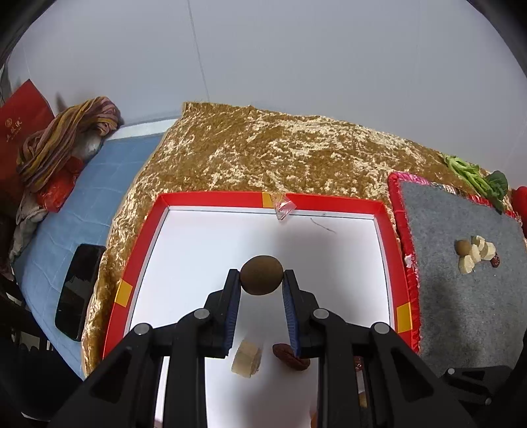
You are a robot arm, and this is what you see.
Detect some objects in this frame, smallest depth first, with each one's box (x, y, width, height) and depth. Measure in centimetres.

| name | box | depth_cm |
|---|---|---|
| beige cylindrical piece | [231, 339, 31, 39] | 11.5 |
| dried red date | [272, 343, 38, 28] | 12.9 |
| white tray with red rim | [104, 192, 307, 236] | 19.0 |
| clear plastic piece | [270, 193, 26, 28] | 19.8 |
| gold velvet cloth | [82, 102, 393, 271] | 29.1 |

